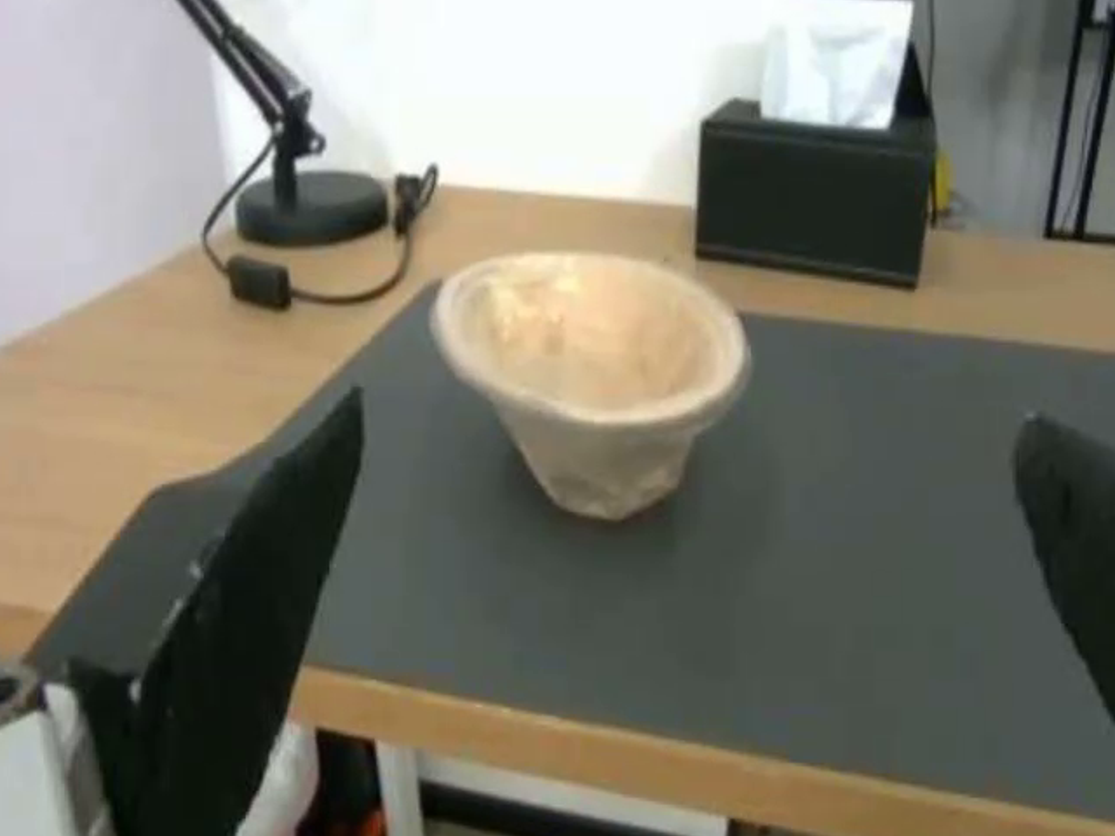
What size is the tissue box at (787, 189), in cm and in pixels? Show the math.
Physical size ~ 19.2 cm
Edge pixels: (699, 180), (928, 204)
Apparent size = sqrt((928 - 699)**2 + (204 - 180)**2) = 230 px
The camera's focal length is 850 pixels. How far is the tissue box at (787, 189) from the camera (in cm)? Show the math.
Distance = focal length * physical size / apparent size = 850 * 19.2 / 230 = 71.0 cm
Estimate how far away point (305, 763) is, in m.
0.986
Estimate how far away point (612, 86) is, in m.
0.907
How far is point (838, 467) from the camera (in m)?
0.488
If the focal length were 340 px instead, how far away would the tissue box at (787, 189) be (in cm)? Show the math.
Distance = focal length * physical size / apparent size = 340 * 19.2 / 230 = 28.4 cm
